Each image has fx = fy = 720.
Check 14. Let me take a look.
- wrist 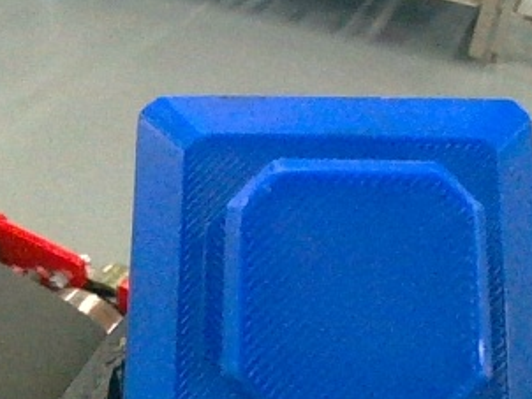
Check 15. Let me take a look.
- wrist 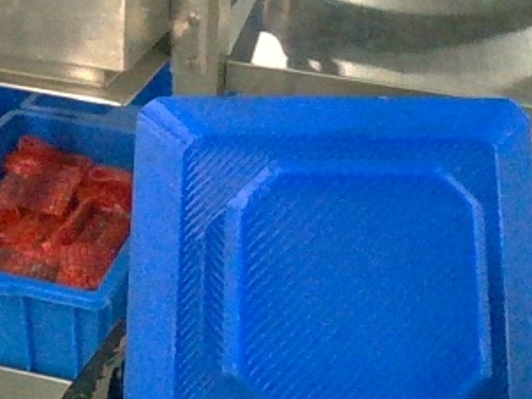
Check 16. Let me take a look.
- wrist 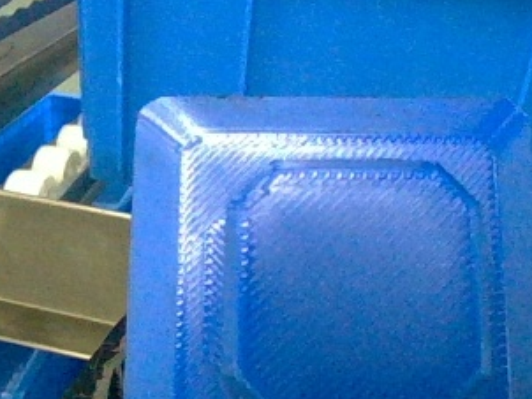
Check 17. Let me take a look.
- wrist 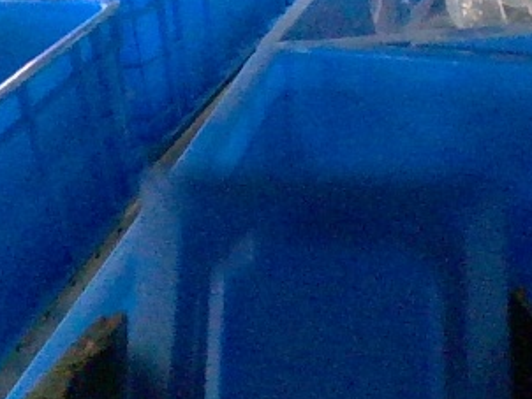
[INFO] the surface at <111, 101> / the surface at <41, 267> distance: 5.8 in
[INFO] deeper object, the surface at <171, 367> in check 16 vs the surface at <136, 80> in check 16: The surface at <136, 80> in check 16
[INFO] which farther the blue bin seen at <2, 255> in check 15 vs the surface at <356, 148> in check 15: The blue bin seen at <2, 255> in check 15
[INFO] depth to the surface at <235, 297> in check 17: 3.3 in
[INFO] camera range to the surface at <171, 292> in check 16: 2.8 in
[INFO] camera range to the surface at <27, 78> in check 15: 25.0 in
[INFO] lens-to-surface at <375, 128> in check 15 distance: 3.0 in
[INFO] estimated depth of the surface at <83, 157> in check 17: 21.0 in
